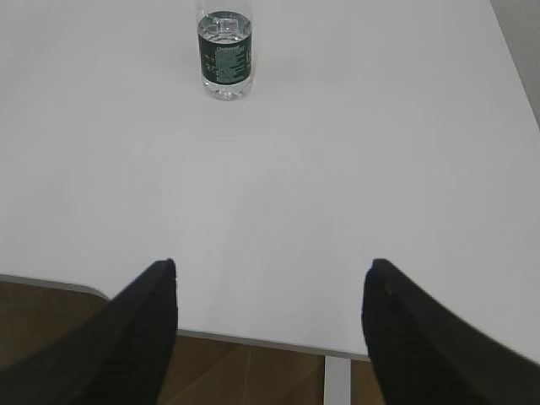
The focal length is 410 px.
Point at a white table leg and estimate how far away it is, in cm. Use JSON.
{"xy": [337, 381], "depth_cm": 88.7}
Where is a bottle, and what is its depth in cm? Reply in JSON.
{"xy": [225, 51], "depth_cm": 43.6}
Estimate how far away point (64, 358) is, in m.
0.071
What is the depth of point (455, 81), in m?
0.540
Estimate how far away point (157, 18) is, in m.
0.576
